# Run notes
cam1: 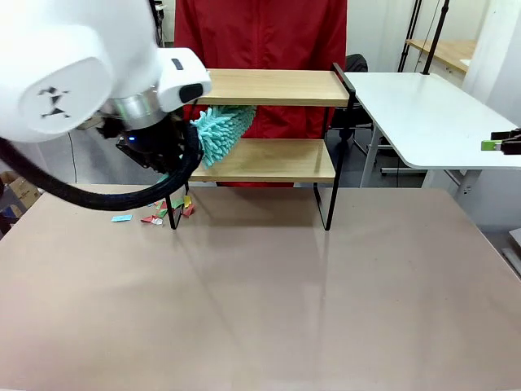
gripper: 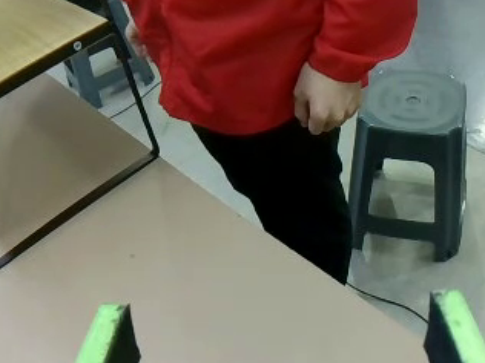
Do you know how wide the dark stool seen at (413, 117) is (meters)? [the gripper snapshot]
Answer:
0.28 m
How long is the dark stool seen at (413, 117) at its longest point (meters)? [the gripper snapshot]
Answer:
0.44 m
